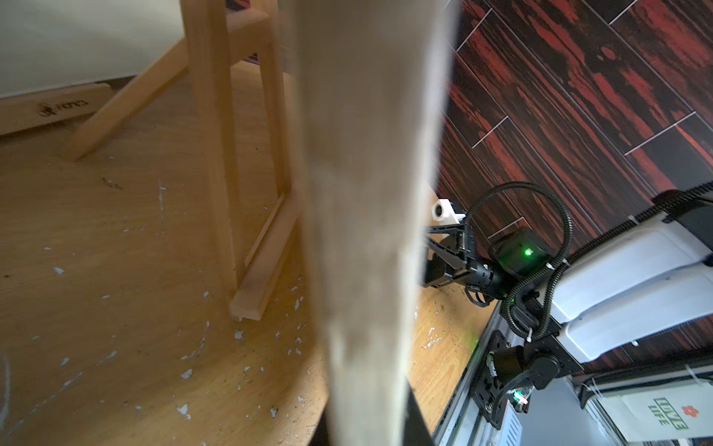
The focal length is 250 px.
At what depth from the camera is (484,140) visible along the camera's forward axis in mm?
678

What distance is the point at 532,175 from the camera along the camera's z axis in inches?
24.92

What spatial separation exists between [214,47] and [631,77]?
0.731 meters

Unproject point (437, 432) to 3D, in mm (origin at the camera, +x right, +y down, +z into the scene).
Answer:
(101, 269, 347)

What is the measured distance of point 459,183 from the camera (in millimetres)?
747

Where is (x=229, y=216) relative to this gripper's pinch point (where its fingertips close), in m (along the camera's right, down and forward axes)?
(-0.103, -0.057, 0.094)

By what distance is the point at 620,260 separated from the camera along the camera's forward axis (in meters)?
0.314

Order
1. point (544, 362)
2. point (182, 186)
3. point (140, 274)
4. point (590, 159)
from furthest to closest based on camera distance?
point (590, 159) → point (544, 362) → point (182, 186) → point (140, 274)

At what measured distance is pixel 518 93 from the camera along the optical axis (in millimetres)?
609

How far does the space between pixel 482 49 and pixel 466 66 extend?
1.78 inches

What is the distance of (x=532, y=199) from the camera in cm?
64.9

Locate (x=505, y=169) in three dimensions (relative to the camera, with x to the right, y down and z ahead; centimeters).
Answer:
(37.5, -14.0, 66.4)

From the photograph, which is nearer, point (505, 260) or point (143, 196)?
point (143, 196)

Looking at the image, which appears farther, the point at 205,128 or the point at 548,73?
the point at 548,73

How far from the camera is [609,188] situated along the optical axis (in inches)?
21.72

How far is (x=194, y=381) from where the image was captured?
223 mm

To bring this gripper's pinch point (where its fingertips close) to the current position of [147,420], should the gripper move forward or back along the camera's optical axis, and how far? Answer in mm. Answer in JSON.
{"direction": "forward", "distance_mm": 100}

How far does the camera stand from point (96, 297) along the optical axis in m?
0.211

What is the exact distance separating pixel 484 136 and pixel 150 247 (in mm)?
729

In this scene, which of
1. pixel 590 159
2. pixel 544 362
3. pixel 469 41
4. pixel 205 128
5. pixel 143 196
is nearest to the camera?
pixel 205 128

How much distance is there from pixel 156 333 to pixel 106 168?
0.572 ft

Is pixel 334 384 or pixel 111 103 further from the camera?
pixel 111 103

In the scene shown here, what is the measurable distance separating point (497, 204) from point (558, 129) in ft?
0.691

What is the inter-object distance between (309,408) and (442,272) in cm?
24.6

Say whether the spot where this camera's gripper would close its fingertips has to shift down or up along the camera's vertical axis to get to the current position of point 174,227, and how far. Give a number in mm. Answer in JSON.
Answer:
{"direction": "up", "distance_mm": 49}

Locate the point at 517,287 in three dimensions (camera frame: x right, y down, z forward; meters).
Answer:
(0.237, 0.089, 0.387)

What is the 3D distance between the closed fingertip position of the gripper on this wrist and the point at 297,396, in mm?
221
